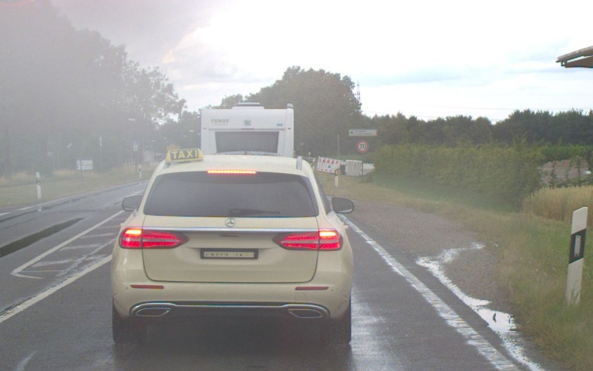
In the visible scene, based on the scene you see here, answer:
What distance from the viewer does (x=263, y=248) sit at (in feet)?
41.2

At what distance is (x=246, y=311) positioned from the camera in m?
12.4

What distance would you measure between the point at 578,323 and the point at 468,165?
56732 mm

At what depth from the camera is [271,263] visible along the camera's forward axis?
12507 mm

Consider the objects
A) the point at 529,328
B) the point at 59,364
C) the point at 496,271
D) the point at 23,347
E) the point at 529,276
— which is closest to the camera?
the point at 59,364

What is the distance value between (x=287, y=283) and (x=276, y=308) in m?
0.22

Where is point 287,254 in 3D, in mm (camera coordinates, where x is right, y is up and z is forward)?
(-61, -488, 12525)

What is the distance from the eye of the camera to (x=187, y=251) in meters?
12.5

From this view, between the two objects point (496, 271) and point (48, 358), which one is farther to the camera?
point (496, 271)

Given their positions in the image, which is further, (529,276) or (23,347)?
(529,276)

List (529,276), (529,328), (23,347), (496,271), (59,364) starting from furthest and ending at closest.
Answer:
(496,271), (529,276), (529,328), (23,347), (59,364)

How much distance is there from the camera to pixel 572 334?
13222mm

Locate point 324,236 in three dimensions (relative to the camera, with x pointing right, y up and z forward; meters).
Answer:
(0.19, -0.36, 12.48)

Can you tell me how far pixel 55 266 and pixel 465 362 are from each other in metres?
10.9

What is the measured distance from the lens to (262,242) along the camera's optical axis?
1256cm

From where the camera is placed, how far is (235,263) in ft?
41.0

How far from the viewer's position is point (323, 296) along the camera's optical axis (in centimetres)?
1246

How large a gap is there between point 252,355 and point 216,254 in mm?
762

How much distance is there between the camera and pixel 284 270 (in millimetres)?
12511

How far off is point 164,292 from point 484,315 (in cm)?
377

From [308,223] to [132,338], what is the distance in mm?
1487

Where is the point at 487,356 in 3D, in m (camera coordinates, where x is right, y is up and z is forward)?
(1.39, -1.24, 12.85)

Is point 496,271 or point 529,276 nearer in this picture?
point 529,276
